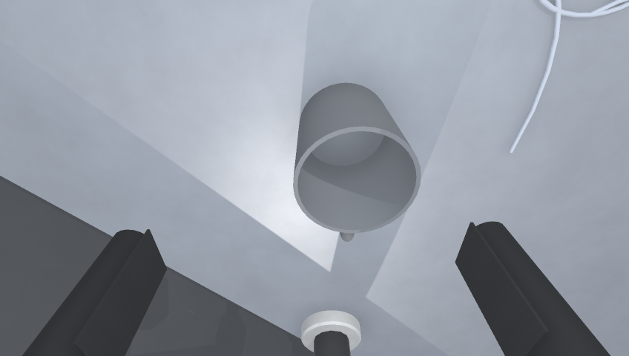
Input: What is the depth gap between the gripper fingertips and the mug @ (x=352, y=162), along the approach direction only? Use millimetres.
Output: The mug @ (x=352, y=162) is 182 millimetres ahead.
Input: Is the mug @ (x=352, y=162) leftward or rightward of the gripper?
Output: The answer is right.
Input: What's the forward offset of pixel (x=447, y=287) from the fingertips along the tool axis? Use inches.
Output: Estimated 7 inches.
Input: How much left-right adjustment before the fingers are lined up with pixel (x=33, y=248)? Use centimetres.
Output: Approximately 31 centimetres left.
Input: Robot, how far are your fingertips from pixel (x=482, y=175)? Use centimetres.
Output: 27 centimetres, roughly.
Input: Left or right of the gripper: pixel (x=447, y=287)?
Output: Right!
